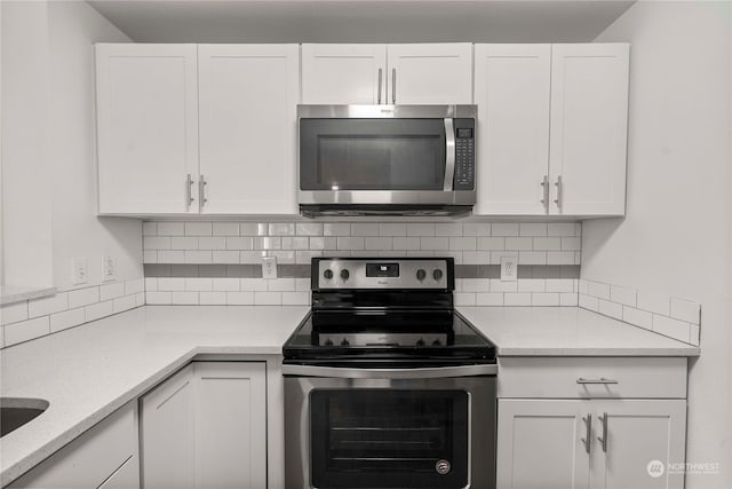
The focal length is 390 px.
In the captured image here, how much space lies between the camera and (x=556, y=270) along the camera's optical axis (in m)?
2.09

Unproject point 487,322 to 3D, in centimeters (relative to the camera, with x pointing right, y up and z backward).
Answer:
(54, -34, -174)

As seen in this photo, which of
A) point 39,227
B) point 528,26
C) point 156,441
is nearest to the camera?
point 156,441

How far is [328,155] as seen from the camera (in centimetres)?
165

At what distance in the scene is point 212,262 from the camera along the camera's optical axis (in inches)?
81.8

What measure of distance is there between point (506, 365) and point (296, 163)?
3.84ft

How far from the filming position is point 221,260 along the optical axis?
81.7 inches

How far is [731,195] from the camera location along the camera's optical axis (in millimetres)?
1224

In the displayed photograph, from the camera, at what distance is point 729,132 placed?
1.23 metres

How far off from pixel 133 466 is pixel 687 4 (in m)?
2.33

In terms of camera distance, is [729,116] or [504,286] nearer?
[729,116]

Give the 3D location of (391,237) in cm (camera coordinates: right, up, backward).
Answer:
(14, 4, -207)

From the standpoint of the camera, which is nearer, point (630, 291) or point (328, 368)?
point (328, 368)

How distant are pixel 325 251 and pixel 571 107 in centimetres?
133

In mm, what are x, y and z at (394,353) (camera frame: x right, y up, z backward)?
(98, -382, -1379)

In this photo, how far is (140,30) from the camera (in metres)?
1.88

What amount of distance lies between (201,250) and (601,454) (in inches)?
77.3

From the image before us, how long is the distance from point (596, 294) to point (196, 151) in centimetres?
200

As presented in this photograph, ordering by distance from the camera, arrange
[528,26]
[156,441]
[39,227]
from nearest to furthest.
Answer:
[156,441], [39,227], [528,26]

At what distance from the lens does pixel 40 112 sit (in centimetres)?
149

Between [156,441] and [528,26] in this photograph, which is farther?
[528,26]

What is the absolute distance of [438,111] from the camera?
5.38ft

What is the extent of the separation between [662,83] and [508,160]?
62cm
